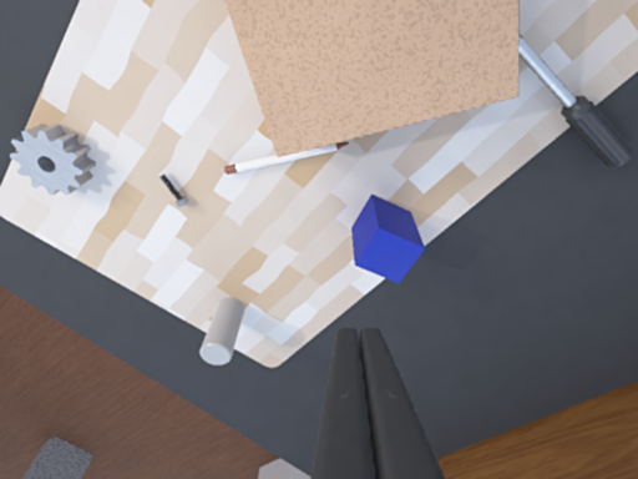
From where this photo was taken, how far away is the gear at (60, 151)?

30.7 cm

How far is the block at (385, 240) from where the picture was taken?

29.4 cm

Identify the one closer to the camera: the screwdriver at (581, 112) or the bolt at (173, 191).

the screwdriver

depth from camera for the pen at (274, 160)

32.0 cm

